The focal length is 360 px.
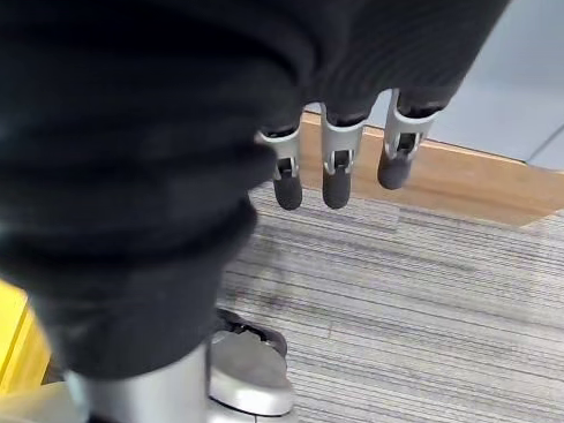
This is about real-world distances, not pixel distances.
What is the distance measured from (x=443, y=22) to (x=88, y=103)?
67 millimetres

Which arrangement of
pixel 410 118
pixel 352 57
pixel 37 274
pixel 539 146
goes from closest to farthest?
pixel 37 274 < pixel 352 57 < pixel 410 118 < pixel 539 146

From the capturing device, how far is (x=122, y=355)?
6.8 centimetres

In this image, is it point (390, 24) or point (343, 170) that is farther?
point (343, 170)

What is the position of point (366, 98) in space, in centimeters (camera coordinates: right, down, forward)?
(2.1, -2.8, 9.4)

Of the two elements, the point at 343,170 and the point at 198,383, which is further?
the point at 343,170

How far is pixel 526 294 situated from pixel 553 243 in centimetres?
10.1

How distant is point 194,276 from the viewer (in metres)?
0.07

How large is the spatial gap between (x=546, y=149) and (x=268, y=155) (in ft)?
1.57

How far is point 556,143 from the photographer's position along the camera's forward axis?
425 millimetres

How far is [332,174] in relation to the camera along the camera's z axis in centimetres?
18.6

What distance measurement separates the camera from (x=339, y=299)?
576 mm

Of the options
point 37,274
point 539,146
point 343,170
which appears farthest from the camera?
point 539,146

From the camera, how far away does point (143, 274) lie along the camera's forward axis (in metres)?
0.06

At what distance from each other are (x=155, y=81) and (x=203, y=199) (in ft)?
0.07

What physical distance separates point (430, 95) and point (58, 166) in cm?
9.1

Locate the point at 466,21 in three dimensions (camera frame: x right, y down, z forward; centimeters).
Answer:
(3.6, -3.7, 7.7)

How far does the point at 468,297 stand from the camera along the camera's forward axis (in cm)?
58.5

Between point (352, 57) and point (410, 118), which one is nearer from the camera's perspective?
point (352, 57)

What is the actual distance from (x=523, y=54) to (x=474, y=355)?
0.44 meters

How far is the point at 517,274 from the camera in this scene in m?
0.60

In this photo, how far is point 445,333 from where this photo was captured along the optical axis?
0.57 meters

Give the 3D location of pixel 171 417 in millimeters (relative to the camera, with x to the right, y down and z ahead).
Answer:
(-27, 50, 83)
